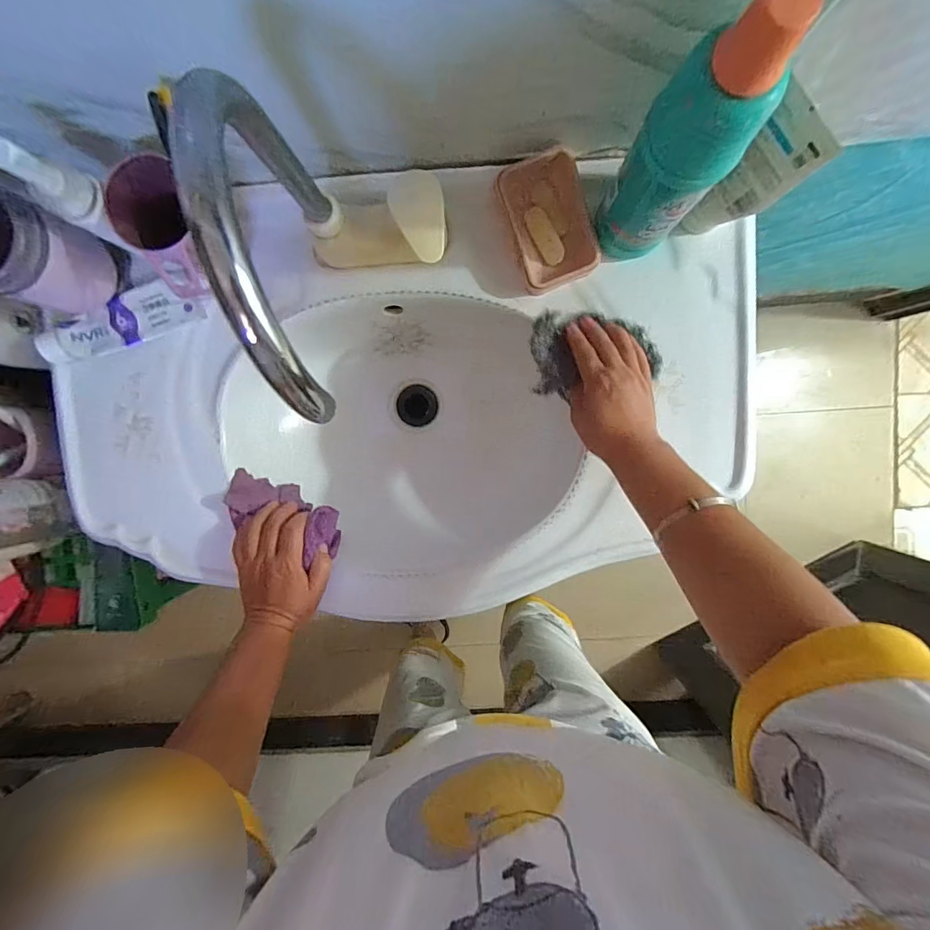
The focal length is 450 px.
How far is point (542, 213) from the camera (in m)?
0.43
